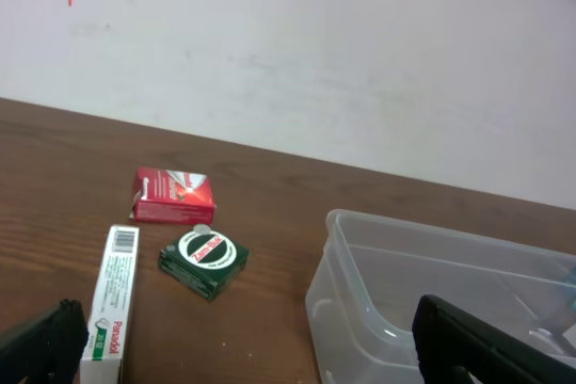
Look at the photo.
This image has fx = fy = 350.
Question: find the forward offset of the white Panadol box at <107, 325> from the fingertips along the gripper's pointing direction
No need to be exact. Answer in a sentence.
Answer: The forward distance from the fingertips along the approach axis to the white Panadol box at <107, 325> is 8 cm.

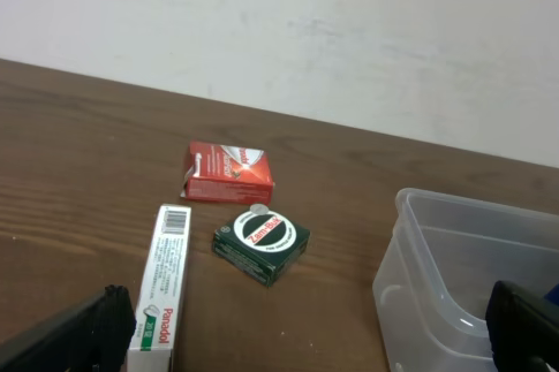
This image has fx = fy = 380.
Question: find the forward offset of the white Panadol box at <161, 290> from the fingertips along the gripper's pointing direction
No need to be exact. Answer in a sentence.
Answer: The forward distance from the fingertips along the approach axis to the white Panadol box at <161, 290> is 10 cm.

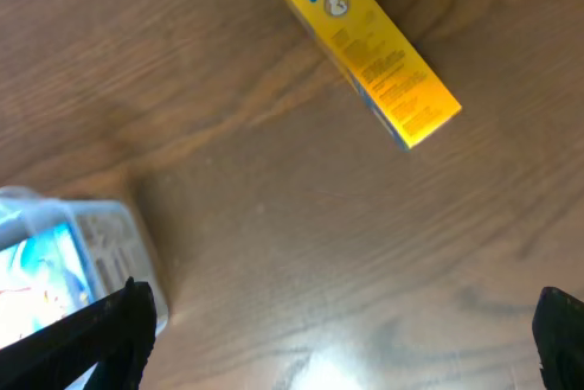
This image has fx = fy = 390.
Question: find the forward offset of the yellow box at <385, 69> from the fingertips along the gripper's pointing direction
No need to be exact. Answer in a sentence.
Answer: The forward distance from the fingertips along the approach axis to the yellow box at <385, 69> is 17 cm.

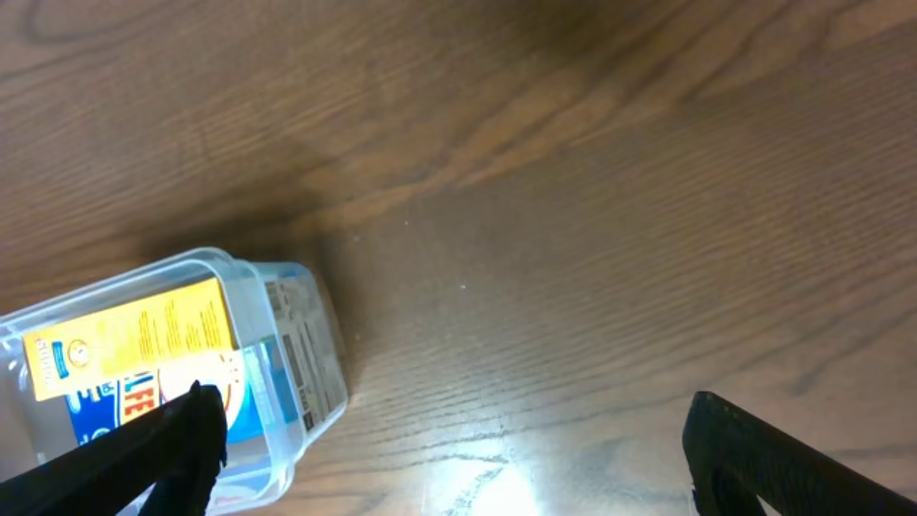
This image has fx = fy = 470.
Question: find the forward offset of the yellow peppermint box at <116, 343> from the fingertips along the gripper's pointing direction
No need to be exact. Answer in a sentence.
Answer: The forward distance from the fingertips along the approach axis to the yellow peppermint box at <116, 343> is 14 cm.

